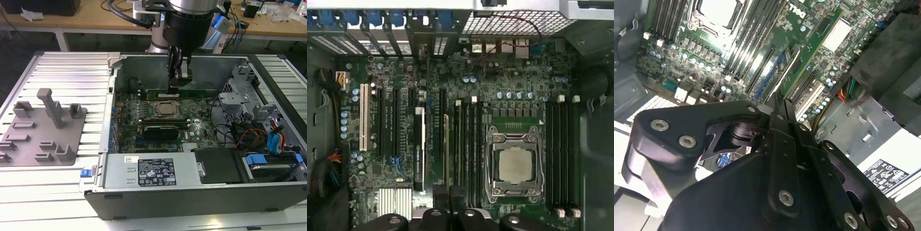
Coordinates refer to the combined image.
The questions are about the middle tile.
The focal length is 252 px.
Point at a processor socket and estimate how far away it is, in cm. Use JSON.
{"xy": [513, 165], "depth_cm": 32.7}
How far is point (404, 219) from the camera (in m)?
0.101
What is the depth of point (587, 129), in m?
0.329
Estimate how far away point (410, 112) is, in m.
0.334
